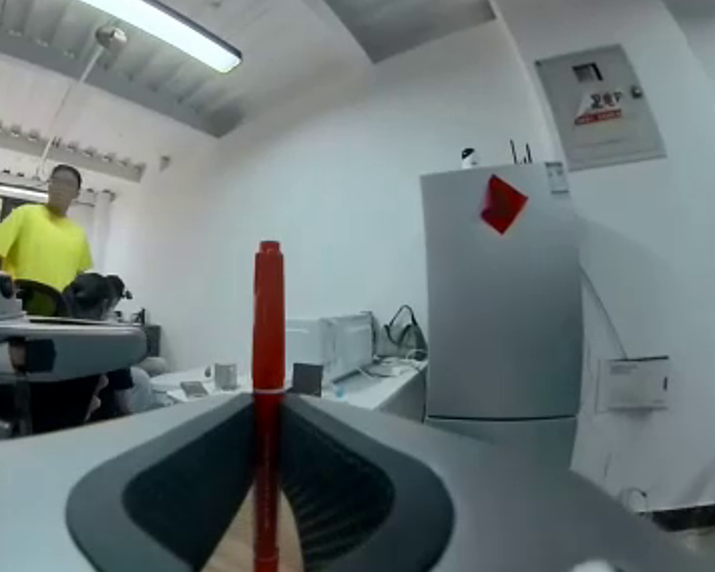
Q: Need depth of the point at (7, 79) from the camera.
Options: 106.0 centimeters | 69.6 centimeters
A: 106.0 centimeters
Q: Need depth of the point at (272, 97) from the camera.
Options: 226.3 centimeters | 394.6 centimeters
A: 226.3 centimeters
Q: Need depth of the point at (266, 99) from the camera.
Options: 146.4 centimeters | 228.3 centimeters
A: 228.3 centimeters
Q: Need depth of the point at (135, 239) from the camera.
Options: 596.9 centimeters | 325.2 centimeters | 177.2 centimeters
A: 325.2 centimeters
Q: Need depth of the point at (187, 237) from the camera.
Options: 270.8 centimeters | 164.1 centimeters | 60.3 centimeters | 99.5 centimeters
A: 270.8 centimeters
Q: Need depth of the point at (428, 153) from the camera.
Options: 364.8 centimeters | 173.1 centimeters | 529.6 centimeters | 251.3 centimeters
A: 173.1 centimeters
